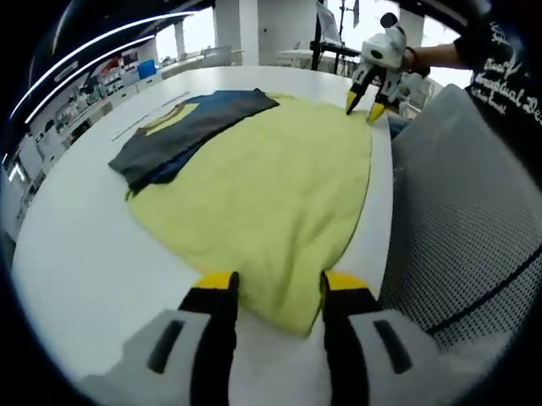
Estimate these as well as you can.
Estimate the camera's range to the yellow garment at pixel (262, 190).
Approx. 17.4 cm
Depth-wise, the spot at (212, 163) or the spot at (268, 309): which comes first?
The spot at (268, 309)
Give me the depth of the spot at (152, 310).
Approx. 9.5 cm
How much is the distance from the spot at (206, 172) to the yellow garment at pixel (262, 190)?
Approx. 7.4 cm
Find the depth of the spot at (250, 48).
Approx. 317.7 cm
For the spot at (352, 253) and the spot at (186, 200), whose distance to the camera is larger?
The spot at (186, 200)
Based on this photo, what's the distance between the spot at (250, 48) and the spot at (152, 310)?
Approx. 489.9 cm
